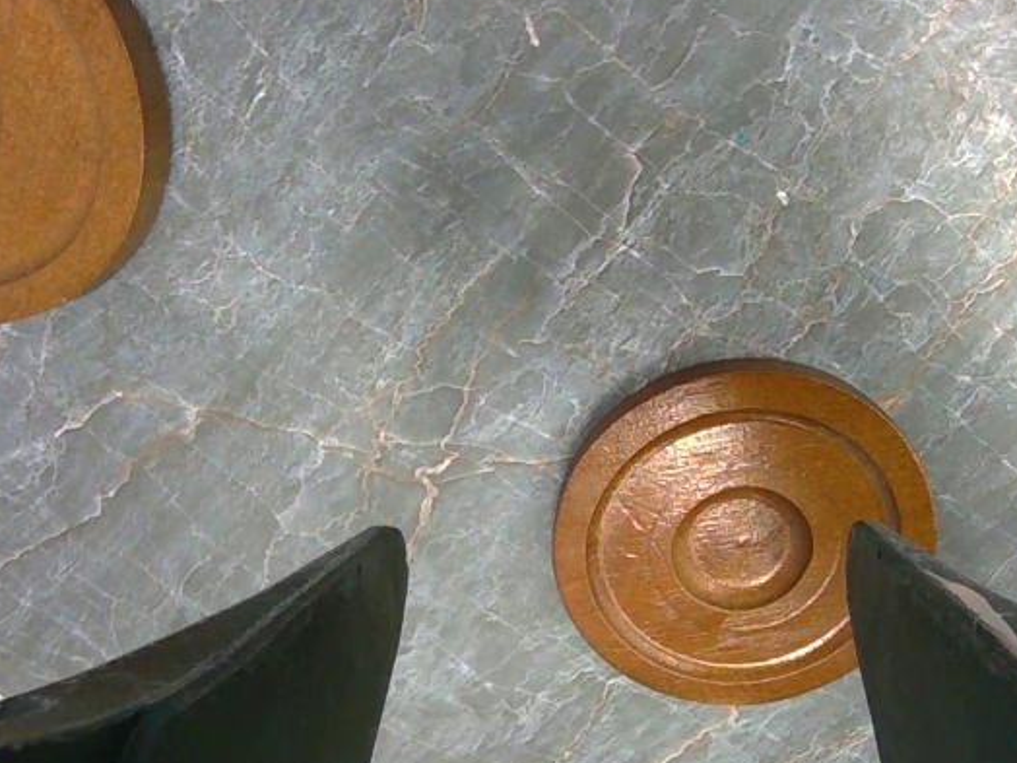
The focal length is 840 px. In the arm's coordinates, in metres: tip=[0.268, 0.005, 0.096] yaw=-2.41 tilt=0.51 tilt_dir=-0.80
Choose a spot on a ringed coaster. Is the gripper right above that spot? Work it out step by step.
Ringed coaster: at (736, 464)
Spot straight below the gripper: (631, 397)
Gap right in the image ≈ 0.029 m
Gap up in the image ≈ -0.019 m
Image right, in the arm's axes = (cos(yaw), sin(yaw)) = (cos(-2.41), sin(-2.41)) = (-0.744, -0.668)
Image up, in the arm's axes = (-sin(yaw), cos(yaw)) = (0.668, -0.744)
Move = gap right * image right + gap up * image up = 0.029 * (-0.744, -0.668) + (-0.019) * (0.668, -0.744) = (-0.034, -0.005) m
Goal = tip + move = (0.268, 0.005) + (-0.034, -0.005) = (0.234, 0.000) m
Length of the move = sqrt((-0.034)^2 + (-0.005)^2) = 0.034 m
Lined up (within 0.02 m)? 0.034 >= 0.02, so no
